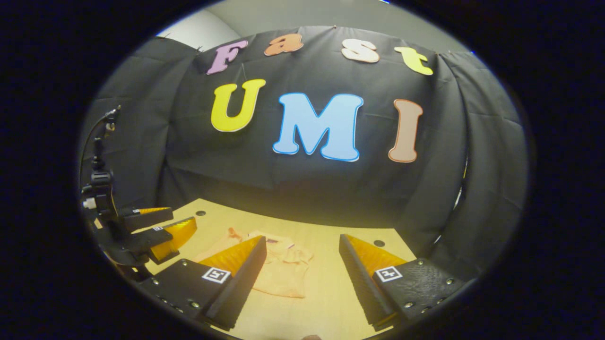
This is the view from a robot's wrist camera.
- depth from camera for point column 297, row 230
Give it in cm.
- Along the camera's viewing axis, point column 297, row 230 is 61.2 cm out.
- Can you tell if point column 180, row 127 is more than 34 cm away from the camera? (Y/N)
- Y.
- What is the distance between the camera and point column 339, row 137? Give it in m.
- Measured from the camera, point column 339, row 137 is 0.546 m away.
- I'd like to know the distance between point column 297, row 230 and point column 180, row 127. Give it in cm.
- In the real scene, point column 297, row 230 and point column 180, row 127 are separated by 91.9 cm, point to point.
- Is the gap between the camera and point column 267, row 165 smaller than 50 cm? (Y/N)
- N.
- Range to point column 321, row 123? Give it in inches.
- Point column 321, row 123 is at a depth of 21.6 in.
